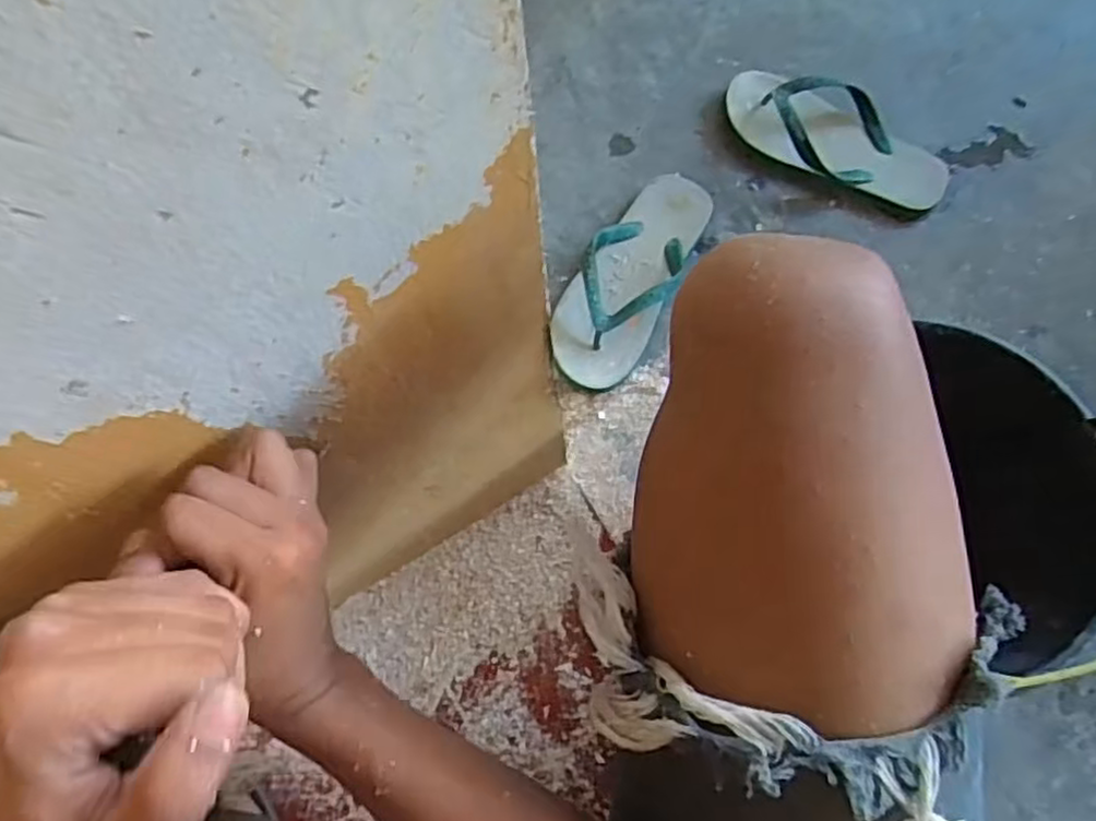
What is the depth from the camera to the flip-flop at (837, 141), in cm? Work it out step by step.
Opposite edges: (726, 89), (950, 176)
Real size parallel to the image plane ≈ 27.1 cm
Apparent size = sqrt((950 - 726)^2 + (176 - 89)^2) = 240 px
Focal length ≈ 760 px
Distance = focal length * real size / apparent size = 760 * 27.1 / 240 = 85.8 cm
